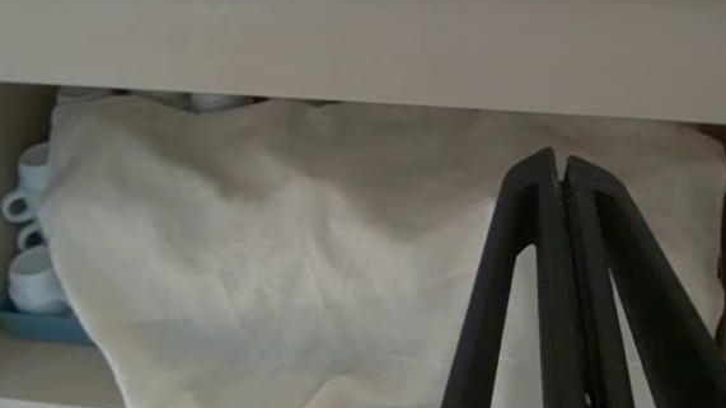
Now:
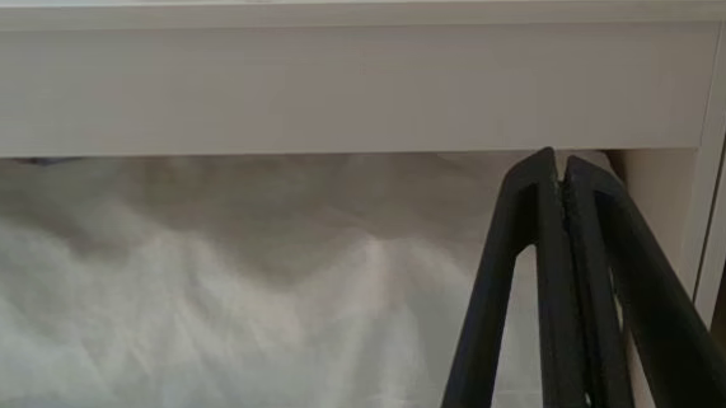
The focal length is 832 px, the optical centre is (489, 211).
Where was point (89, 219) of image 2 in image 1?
[234, 163]
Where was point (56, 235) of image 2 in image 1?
[204, 176]
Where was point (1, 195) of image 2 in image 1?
[159, 136]
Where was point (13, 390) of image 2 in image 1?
[155, 312]
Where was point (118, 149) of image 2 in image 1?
[280, 91]
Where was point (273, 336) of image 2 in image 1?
[391, 285]
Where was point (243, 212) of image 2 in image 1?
[373, 168]
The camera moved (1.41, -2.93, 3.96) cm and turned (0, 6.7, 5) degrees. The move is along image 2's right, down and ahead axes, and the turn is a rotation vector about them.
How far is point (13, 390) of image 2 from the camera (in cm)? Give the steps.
Match in image 1: (155, 312)
Lens distortion: small
Corrected for the turn = (155, 312) rotated by (0, -6.7, -5) degrees = (47, 352)
Disparity in y = 352 - 390 = -38 px
Pixels from centre = 352 - 211 = 141 px
Depth = (focal length * move down - pixels from centre * move ahead) / disparity = (832 * (-2.93) - 141 * 3.96) / (-38) = (-2437.76 - 558.36) / (-38) = -2996.12 / (-38) = 78.8 cm
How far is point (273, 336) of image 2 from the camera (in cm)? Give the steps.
Match in image 1: (391, 285)
Lens distortion: small
Corrected for the turn = (391, 285) rotated by (0, -6.7, -5) degrees = (298, 299)
Disparity in y = 299 - 336 = -37 px
Pixels from centre = 299 - 211 = 88 px
Depth = (focal length * move down - pixels from centre * move ahead) / disparity = (832 * (-2.93) - 88 * 3.96) / (-37) = (-2437.76 - 348.48) / (-37) = -2786.24 / (-37) = 75.3 cm
